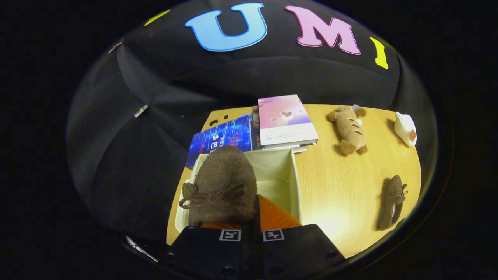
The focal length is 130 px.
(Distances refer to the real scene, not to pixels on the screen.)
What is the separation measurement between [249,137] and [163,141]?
645 millimetres

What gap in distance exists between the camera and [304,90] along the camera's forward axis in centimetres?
51.8

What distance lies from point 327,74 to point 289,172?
52.2 centimetres

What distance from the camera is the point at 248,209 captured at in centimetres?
10.1

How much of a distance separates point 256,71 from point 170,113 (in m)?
0.59

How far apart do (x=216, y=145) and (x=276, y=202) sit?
28.1 cm

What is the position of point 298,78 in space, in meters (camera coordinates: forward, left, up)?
(0.470, -0.205, 0.338)

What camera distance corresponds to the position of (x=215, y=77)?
501mm

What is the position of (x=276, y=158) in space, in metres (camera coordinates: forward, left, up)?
(0.252, -0.048, -0.032)

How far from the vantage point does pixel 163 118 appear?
655mm

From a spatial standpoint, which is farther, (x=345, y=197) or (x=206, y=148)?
(x=206, y=148)

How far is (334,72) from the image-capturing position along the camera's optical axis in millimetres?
396

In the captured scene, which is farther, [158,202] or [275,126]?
[158,202]

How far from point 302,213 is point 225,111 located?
2.067ft

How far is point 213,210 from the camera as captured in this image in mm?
97

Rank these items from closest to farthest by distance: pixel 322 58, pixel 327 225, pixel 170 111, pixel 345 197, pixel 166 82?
pixel 327 225, pixel 345 197, pixel 322 58, pixel 166 82, pixel 170 111

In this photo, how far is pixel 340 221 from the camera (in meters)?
0.22

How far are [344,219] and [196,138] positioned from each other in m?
0.63

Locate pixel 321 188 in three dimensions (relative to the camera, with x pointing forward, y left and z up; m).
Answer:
(0.307, -0.195, -0.142)

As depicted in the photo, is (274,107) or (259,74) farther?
(259,74)

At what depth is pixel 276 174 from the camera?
31.0cm

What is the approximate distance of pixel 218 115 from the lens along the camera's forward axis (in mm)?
651

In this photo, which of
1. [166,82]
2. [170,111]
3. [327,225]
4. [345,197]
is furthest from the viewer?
[170,111]
